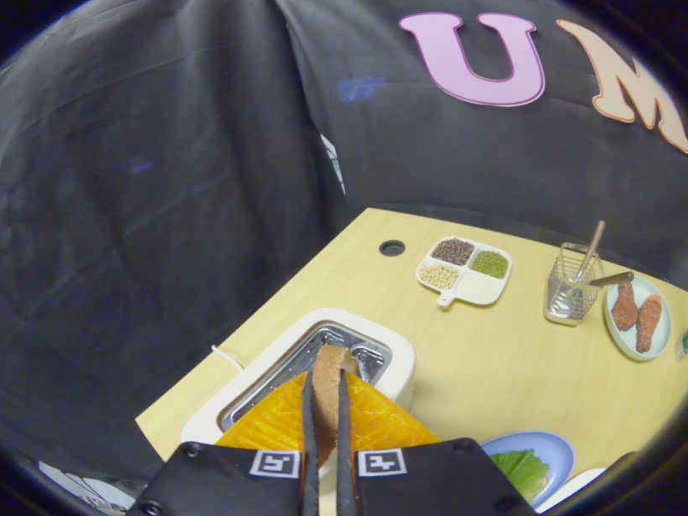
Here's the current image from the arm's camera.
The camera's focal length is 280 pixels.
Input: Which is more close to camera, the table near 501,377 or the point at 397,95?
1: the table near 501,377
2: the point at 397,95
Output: 1: the table near 501,377
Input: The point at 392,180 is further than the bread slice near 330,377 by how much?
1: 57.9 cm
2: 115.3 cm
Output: 1: 57.9 cm
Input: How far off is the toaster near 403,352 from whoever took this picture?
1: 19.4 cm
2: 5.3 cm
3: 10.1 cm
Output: 1: 19.4 cm
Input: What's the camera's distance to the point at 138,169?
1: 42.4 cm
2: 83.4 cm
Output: 1: 42.4 cm
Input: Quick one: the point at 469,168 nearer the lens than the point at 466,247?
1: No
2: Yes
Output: 1: No
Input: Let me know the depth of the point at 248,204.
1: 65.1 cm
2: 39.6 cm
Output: 1: 65.1 cm
